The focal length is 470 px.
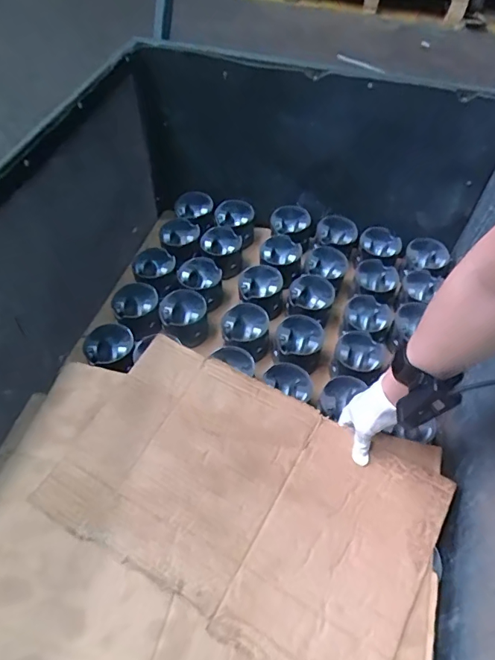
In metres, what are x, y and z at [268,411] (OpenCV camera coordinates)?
(0.030, 0.121, 0.703)

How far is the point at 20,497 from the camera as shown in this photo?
634 mm

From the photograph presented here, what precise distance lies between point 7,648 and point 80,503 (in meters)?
0.170

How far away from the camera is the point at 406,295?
93.3 cm

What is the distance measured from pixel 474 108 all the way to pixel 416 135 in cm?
10.3

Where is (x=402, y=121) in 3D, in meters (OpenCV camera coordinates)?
(0.280, -0.377, 0.856)

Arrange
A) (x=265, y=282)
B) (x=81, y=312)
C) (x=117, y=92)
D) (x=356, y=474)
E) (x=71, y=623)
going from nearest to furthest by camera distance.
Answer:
(x=71, y=623) < (x=356, y=474) < (x=117, y=92) < (x=265, y=282) < (x=81, y=312)

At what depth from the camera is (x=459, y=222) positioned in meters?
0.967

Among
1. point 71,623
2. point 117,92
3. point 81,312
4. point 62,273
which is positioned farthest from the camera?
point 81,312

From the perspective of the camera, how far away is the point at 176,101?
0.889 m

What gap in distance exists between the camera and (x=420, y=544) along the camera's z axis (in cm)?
60.0

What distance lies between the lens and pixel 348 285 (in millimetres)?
991

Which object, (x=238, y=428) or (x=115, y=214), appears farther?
(x=115, y=214)

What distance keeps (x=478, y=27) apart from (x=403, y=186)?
193.1cm

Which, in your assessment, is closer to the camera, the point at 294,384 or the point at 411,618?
the point at 411,618

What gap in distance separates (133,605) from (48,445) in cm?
25.6

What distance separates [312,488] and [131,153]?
70.4 cm

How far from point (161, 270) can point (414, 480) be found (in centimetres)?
59.7

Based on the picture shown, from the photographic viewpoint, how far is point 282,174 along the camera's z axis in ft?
3.457

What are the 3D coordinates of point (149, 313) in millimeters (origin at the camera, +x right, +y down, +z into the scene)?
(-183, -31, 881)

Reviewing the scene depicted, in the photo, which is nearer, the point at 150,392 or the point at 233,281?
the point at 150,392

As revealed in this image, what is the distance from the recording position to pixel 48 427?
714 millimetres

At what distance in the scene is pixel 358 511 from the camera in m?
0.628
